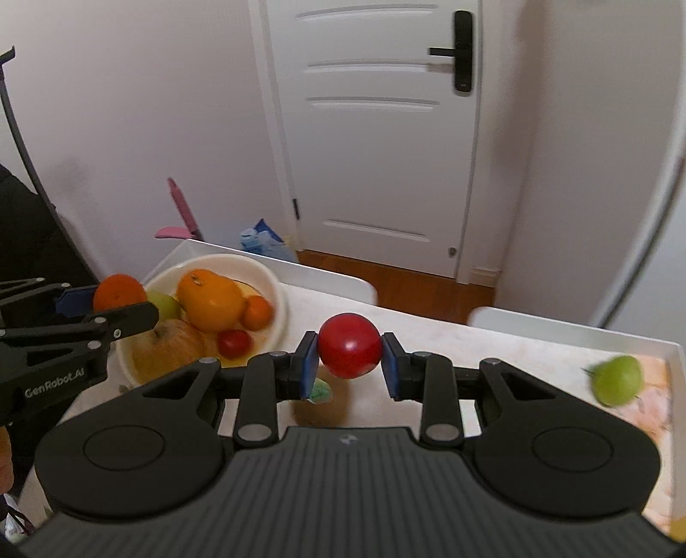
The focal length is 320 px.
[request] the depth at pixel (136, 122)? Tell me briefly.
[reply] Measured from the camera, pixel (136, 122) is 67.8cm away.
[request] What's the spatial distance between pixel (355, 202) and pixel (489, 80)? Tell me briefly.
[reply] Straight-line distance, pixel (355, 202) to pixel (489, 80): 74.6cm.
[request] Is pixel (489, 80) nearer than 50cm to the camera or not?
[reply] no
